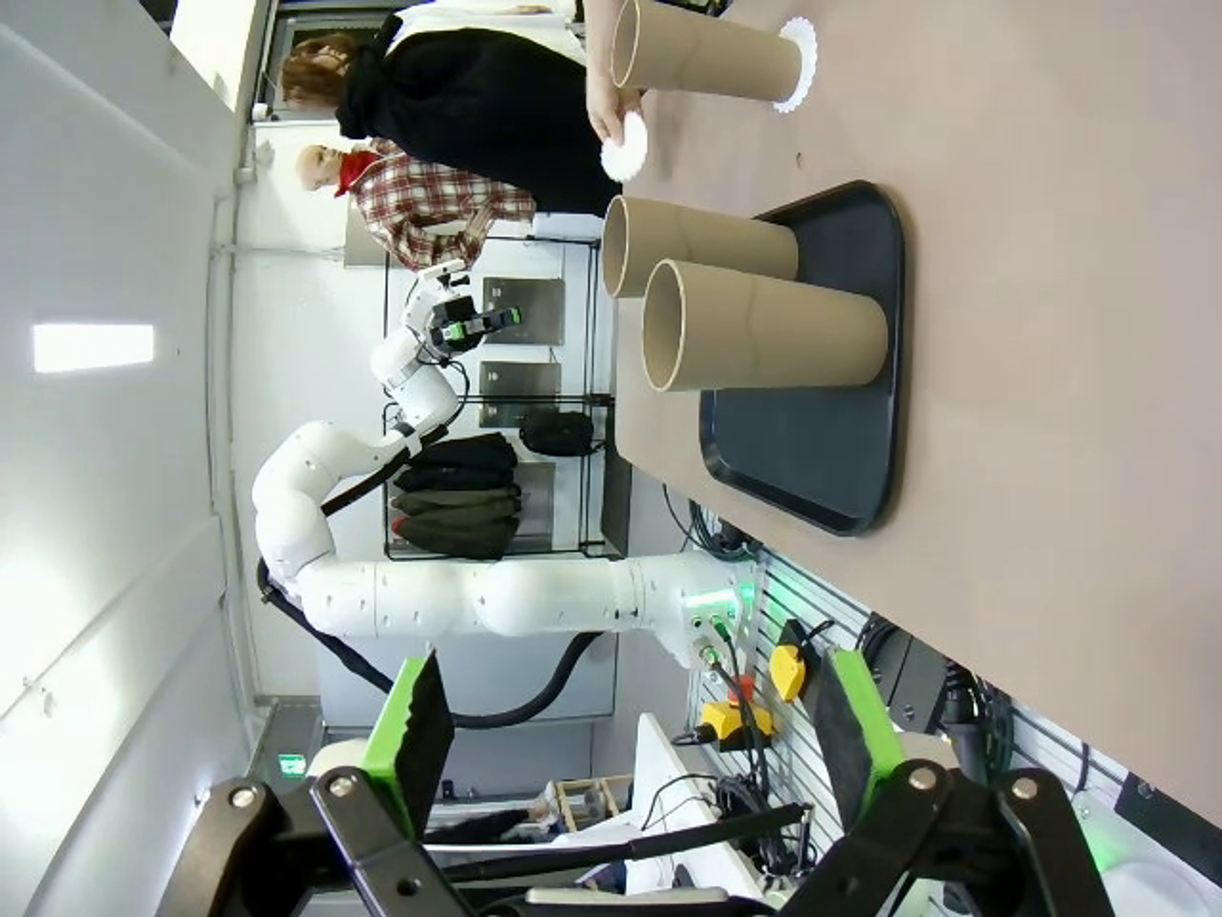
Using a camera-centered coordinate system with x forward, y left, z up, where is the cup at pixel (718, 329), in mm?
407, -63, 88

